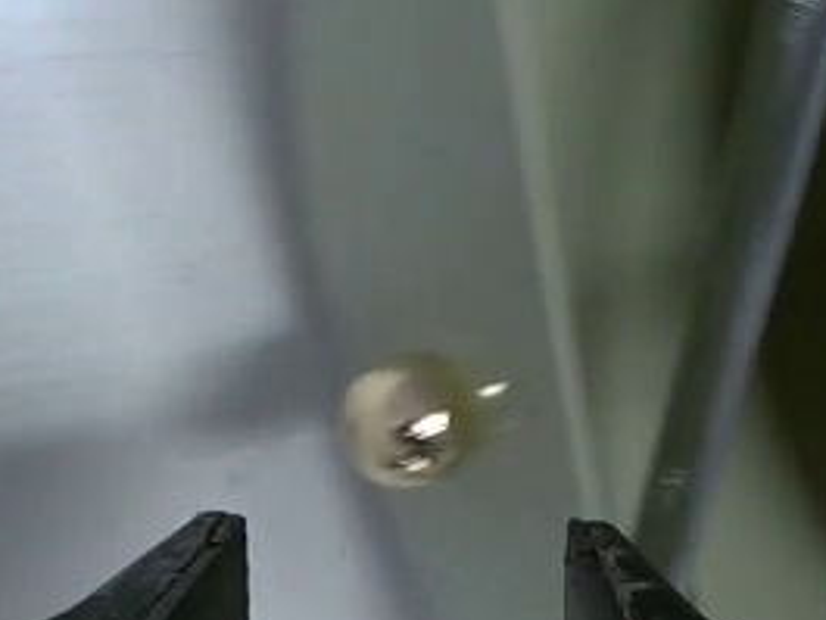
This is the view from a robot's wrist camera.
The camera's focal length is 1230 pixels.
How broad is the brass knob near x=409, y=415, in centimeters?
2.3 centimeters
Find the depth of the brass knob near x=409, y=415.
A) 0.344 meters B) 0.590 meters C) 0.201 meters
C
